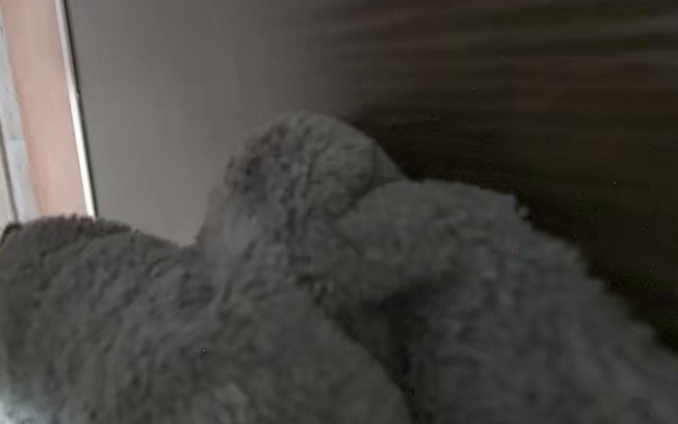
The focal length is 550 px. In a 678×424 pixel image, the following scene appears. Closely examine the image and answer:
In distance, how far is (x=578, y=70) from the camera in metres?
0.061

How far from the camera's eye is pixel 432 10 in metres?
0.074

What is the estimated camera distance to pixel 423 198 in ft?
0.245

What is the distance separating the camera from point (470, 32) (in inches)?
2.77

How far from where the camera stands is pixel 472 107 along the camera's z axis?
74mm

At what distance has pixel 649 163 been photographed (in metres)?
0.058

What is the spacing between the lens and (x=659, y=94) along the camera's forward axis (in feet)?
0.181

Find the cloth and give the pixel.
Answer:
(317, 370)

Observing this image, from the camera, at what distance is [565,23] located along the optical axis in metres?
0.060
